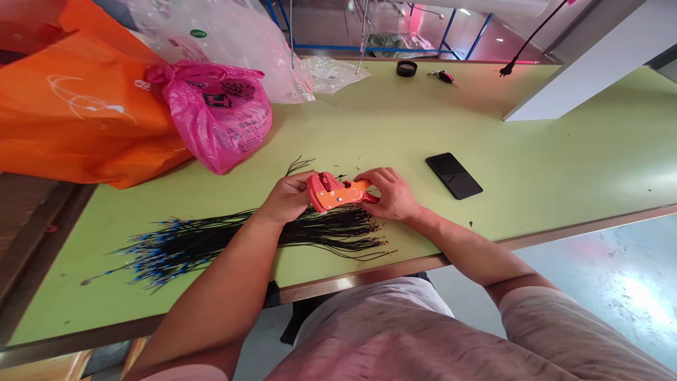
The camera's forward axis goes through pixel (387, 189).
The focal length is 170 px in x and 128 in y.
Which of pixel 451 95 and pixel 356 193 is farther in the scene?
pixel 451 95

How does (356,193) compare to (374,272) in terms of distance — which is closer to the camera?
(356,193)

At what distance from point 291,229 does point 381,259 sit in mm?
194

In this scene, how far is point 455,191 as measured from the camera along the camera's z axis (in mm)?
410

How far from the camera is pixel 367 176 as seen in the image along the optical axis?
0.284 metres

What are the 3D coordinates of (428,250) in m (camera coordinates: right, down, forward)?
(0.084, 0.165, 0.339)

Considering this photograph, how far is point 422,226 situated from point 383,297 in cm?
22.6

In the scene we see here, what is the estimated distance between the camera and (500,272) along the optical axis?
0.267m

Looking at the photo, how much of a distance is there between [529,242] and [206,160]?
28.04 inches

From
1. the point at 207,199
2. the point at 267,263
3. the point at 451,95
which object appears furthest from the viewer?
the point at 451,95

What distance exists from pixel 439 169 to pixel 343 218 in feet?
0.919

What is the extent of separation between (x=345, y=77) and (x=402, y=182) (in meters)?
0.582

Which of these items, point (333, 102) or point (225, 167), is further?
point (333, 102)

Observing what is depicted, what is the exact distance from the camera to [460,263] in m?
0.292

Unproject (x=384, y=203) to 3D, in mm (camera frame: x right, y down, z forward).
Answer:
(-3, 34, 282)

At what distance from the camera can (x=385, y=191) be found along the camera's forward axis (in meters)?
0.278

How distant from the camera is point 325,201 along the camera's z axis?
226 mm

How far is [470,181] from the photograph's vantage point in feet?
1.395

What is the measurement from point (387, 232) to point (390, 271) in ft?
0.303

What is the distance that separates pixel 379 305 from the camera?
11.84 inches

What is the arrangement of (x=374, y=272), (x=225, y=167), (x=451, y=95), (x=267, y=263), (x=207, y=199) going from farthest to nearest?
(x=451, y=95), (x=207, y=199), (x=225, y=167), (x=374, y=272), (x=267, y=263)

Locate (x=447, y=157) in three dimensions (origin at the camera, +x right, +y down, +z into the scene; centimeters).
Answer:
(16.2, -11.0, 45.0)

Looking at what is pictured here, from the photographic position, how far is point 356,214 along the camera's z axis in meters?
0.352
